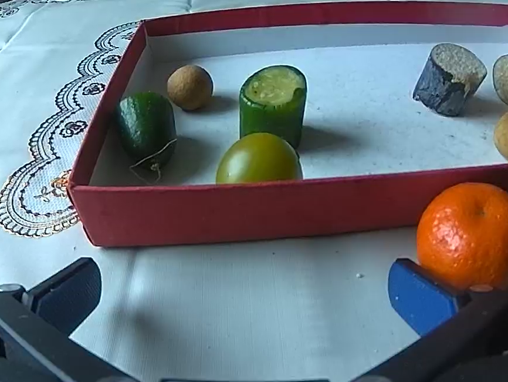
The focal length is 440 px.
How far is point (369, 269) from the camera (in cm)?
15.9
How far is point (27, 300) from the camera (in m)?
0.096
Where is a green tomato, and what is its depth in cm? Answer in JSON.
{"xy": [258, 157], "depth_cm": 16.6}
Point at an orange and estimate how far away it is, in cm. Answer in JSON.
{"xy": [474, 232], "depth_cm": 12.9}
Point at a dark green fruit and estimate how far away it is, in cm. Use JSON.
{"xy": [145, 115], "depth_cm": 20.5}
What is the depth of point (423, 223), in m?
0.145
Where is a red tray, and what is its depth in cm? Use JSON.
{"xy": [118, 213], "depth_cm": 16.2}
